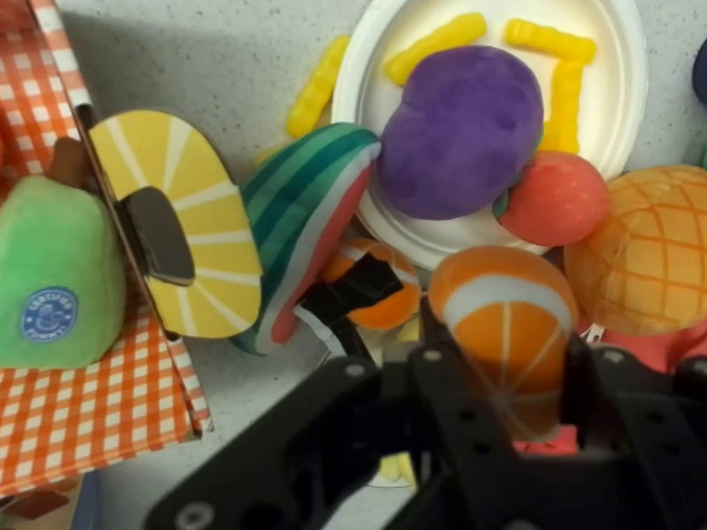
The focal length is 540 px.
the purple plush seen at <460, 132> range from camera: 22.9 centimeters.
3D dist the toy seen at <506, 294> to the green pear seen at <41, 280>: 17.7 centimeters.
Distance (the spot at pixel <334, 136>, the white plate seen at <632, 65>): 17.3 centimeters.
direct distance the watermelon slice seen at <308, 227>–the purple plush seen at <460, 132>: 7.6 centimeters.
